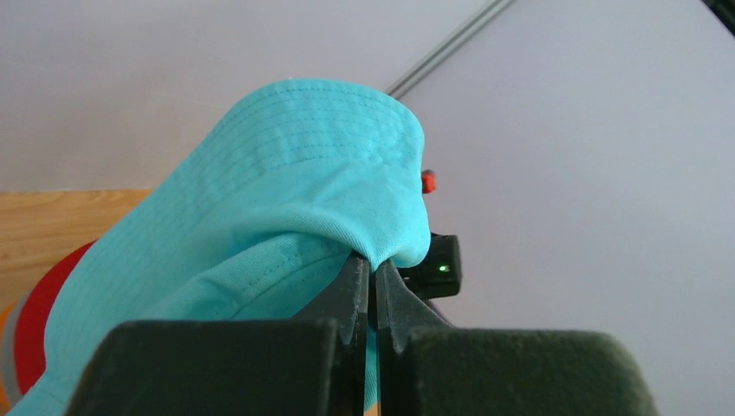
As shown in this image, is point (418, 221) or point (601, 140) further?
point (601, 140)

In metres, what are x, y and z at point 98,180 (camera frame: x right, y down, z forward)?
(-0.449, -0.050, 0.602)

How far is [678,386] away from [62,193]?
1137 mm

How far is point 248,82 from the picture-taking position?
0.600 metres

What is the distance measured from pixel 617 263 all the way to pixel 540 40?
0.474 meters

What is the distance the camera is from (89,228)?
1.888 feet

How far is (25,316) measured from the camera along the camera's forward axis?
32.5cm

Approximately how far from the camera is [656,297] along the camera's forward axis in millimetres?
707

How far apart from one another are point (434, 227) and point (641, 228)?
411 millimetres

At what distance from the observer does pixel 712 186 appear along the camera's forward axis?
649 millimetres

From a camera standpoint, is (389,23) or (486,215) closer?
(389,23)

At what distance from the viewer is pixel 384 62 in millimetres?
781

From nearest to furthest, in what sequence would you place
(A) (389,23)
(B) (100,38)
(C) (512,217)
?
1. (B) (100,38)
2. (A) (389,23)
3. (C) (512,217)

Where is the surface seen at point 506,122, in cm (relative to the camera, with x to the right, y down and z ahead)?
(28.4, -19.1, 80.1)

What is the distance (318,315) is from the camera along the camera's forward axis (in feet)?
0.265

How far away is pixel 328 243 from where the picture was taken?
13.3 centimetres

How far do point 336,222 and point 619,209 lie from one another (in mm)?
764
